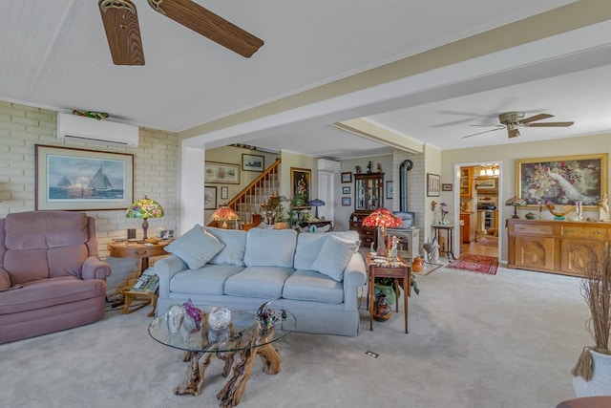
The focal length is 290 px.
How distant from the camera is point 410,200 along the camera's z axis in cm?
622

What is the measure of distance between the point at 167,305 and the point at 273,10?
9.66 feet

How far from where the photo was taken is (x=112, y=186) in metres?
4.04

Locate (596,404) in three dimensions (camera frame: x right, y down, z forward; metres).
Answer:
(1.14, 0.79, 1.12)

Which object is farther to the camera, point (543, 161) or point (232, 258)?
point (543, 161)

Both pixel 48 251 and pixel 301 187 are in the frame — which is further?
pixel 301 187

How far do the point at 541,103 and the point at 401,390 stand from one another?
3666 millimetres

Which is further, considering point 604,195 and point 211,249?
point 604,195

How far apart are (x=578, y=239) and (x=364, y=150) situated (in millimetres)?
4284

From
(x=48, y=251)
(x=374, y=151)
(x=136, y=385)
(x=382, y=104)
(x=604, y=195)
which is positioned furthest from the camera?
(x=374, y=151)

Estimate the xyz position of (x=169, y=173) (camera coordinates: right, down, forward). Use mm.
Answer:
(-2213, -497, 4645)

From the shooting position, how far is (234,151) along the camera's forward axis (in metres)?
7.30

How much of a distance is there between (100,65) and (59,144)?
74.0 inches

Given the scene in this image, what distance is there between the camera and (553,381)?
2057mm

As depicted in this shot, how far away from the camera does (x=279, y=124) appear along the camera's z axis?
127 inches

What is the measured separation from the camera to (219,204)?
708cm

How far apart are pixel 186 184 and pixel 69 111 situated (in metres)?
1.69

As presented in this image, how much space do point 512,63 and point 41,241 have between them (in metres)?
4.70

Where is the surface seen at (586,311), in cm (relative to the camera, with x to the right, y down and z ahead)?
(331, 127, 337)

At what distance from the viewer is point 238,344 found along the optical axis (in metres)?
1.88

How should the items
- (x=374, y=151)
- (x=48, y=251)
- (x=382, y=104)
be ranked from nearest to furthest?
(x=382, y=104) → (x=48, y=251) → (x=374, y=151)

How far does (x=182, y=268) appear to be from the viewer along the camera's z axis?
3260mm

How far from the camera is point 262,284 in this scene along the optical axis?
2.85 m
